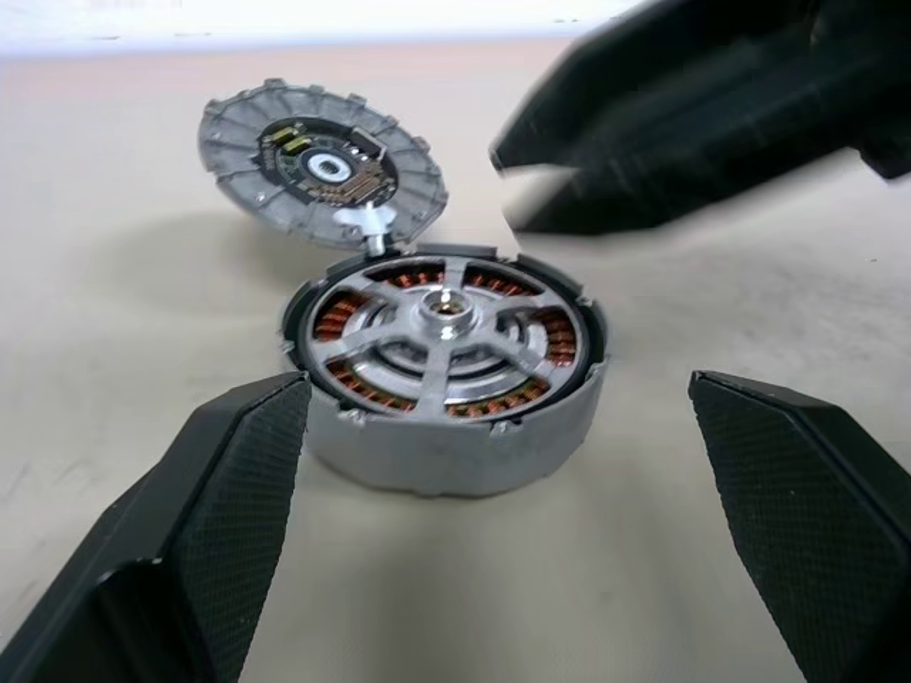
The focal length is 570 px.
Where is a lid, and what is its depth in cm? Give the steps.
Pixel: (323, 167)
Opposite edges: (201, 124), (444, 205)
Size in pixels = √((444 − 201)² + (205 − 124)²) = 256 px
Physical size ≈ 8.5 cm
Distance from the camera = focal length × physical size ÷ size in pixels = 570 × 8.5 ÷ 256 = 18.9 cm
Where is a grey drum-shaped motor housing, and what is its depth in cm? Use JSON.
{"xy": [476, 458], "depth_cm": 12.5}
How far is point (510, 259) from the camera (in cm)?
18.5
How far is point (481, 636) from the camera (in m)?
0.110
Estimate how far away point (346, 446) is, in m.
0.129
